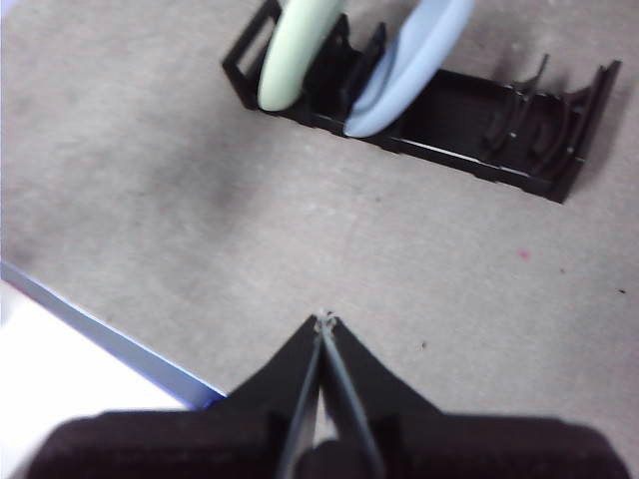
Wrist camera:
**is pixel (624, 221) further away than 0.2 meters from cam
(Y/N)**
Y

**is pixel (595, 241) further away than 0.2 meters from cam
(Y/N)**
Y

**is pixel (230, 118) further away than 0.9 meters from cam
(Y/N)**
N

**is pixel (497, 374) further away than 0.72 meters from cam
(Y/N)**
N

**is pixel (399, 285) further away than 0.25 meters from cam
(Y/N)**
Y

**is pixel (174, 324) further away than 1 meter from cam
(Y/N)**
N

